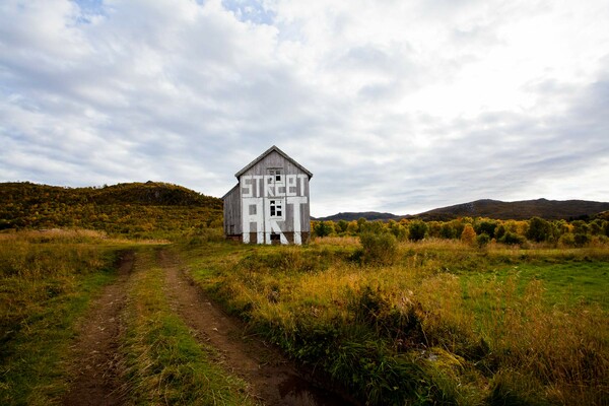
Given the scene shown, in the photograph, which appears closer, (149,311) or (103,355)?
(103,355)

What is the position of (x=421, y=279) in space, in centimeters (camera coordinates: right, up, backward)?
(394, -257, -1013)

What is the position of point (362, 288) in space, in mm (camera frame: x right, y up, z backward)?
(1391, -2045, -7195)

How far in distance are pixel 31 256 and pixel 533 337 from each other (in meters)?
19.3

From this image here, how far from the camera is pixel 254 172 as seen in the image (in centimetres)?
2641

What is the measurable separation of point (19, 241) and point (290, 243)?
18623 millimetres

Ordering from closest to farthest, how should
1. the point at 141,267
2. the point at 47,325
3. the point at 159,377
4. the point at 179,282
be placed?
the point at 159,377
the point at 47,325
the point at 179,282
the point at 141,267

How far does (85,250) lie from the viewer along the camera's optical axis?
16984mm

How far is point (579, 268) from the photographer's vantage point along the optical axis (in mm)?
15367

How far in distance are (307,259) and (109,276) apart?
9.23 meters

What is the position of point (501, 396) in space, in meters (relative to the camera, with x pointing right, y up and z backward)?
(2.62, -2.57, -4.01)

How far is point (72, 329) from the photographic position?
23.9 ft

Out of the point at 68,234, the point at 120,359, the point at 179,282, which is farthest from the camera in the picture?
the point at 68,234

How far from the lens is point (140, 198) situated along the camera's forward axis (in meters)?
61.2

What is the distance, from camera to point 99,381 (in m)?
5.12

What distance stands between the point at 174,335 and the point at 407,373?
494 cm

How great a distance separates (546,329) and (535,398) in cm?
156

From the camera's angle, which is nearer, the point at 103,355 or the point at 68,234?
the point at 103,355

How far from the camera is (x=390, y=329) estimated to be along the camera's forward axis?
603cm

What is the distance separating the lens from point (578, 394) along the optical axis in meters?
3.85

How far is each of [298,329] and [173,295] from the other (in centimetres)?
571

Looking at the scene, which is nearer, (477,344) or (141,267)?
(477,344)

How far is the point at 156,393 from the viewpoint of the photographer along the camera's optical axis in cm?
453
